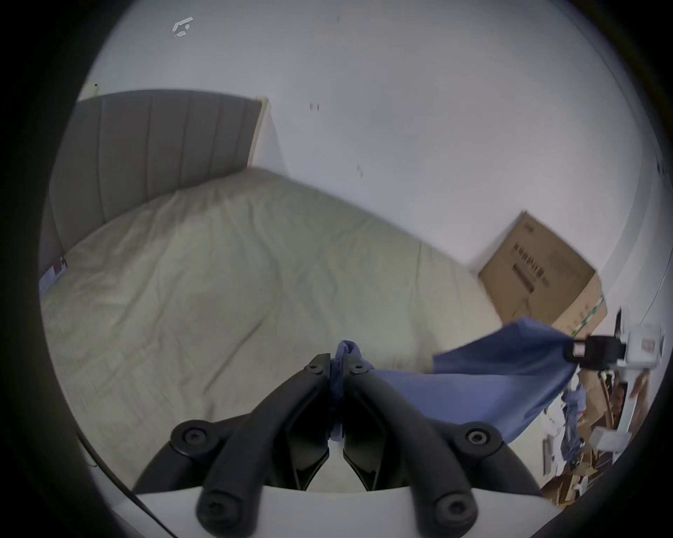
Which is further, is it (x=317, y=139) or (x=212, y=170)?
(x=317, y=139)

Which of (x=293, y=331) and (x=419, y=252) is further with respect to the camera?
(x=419, y=252)

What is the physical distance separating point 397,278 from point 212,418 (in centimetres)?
56.8

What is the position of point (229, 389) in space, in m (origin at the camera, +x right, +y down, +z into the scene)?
(-0.148, 0.165, 0.215)

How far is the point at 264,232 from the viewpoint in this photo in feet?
1.679

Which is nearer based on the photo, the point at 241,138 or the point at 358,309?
the point at 358,309

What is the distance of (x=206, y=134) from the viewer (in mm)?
515

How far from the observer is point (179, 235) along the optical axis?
376mm

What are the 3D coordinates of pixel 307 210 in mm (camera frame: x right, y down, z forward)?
(-111, -222, 713)

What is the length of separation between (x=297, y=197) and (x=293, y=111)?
1.596 feet

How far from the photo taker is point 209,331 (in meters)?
0.264

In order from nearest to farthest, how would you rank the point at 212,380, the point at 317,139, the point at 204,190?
the point at 212,380 → the point at 204,190 → the point at 317,139

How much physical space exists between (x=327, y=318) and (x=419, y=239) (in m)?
0.783

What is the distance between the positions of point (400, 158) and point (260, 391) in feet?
3.272

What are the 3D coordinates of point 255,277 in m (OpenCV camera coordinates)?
(-0.167, 0.017, 0.383)

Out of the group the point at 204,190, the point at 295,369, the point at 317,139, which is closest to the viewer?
the point at 295,369

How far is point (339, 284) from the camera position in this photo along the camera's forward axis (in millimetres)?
470

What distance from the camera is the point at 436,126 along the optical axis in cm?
68.5

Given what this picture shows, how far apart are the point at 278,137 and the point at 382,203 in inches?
25.38

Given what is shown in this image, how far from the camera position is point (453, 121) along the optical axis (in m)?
0.644

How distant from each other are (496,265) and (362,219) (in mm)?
830

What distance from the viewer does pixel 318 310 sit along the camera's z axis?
0.388 meters

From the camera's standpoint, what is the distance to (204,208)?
0.493 m
